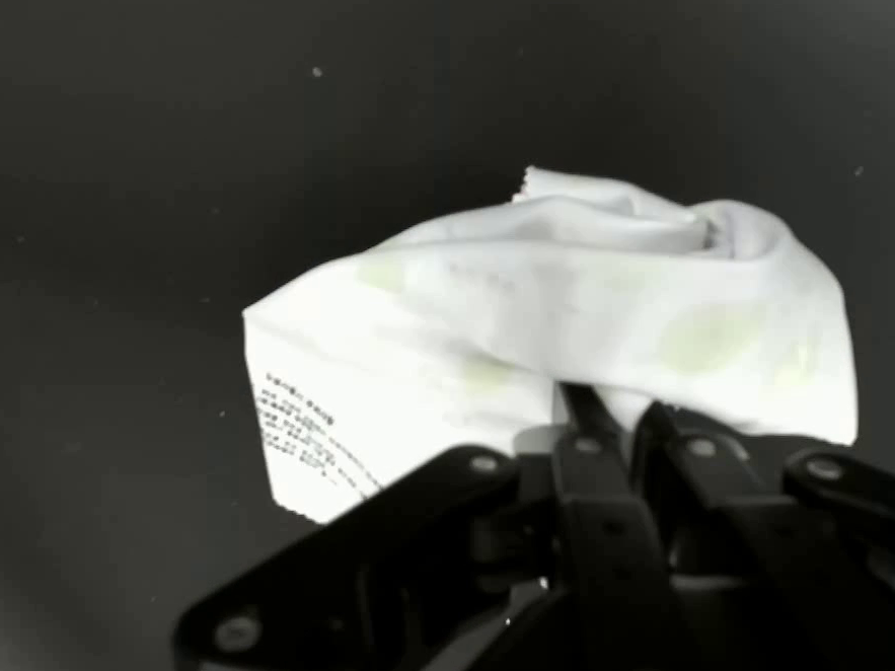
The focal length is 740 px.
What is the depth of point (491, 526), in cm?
11.8
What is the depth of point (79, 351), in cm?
25.0
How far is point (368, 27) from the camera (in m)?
0.199
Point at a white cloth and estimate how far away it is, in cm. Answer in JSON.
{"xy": [599, 286], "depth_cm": 15.6}
